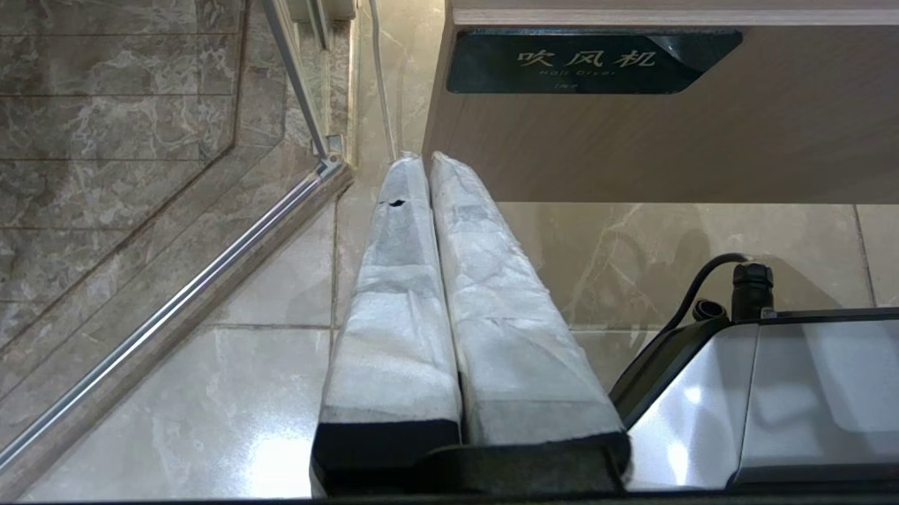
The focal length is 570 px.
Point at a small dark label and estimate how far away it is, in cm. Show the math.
Position in the image: (592, 61)
Edge pixels: (451, 62), (718, 62)
Apparent size = 718 − 451 = 267 px
Physical size ≈ 9.7 cm
Distance = focal length × physical size ÷ apparent size = 570 × 9.7 ÷ 267 = 20.7 cm
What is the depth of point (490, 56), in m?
0.199
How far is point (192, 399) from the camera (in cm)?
55.2
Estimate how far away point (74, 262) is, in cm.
56.8
